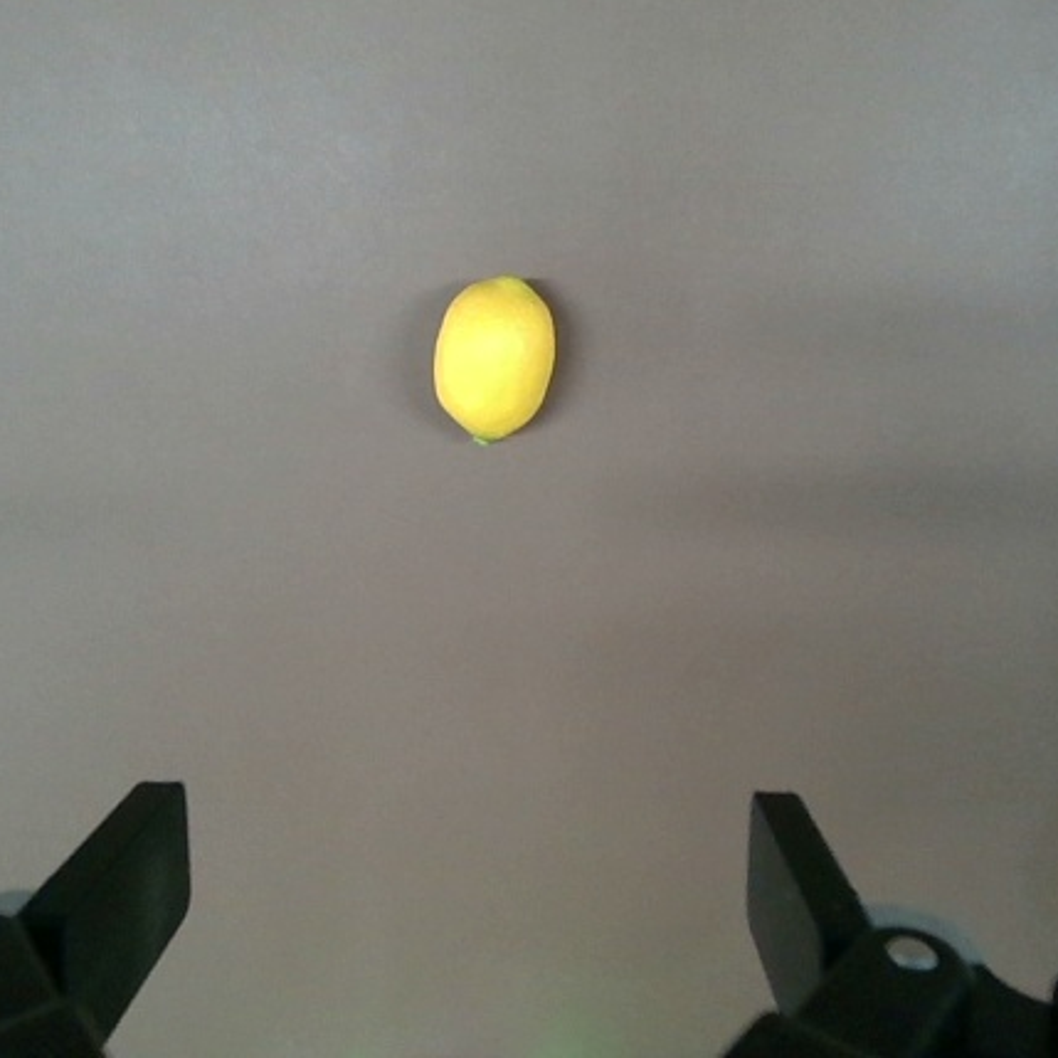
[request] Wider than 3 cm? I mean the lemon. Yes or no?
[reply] yes
